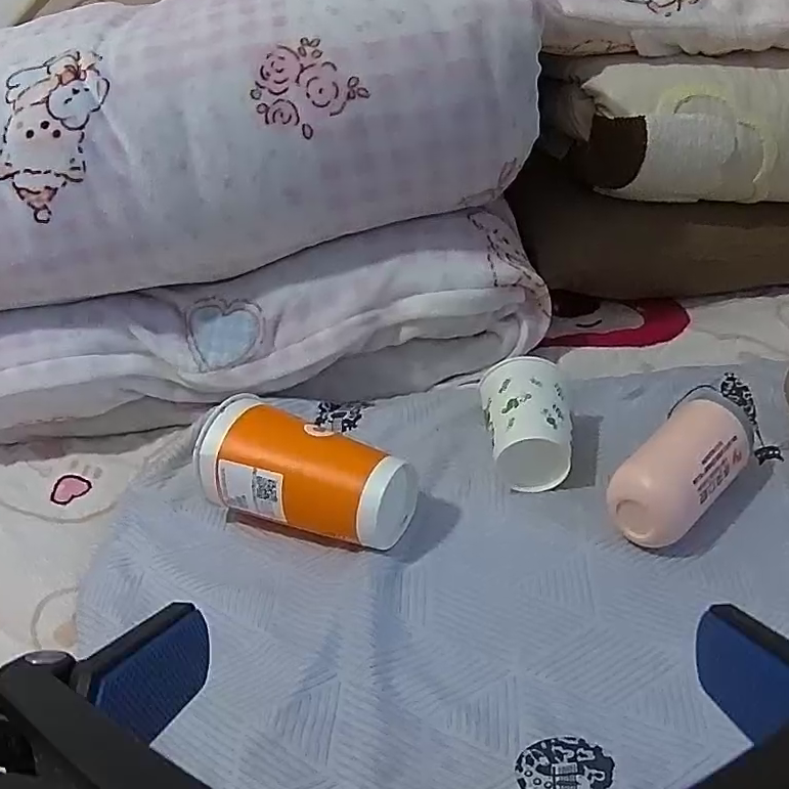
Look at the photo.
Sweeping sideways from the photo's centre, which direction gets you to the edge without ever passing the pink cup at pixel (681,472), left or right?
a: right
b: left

b: left

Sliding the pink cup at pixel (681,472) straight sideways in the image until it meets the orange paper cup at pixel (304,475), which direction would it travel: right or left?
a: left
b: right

a: left

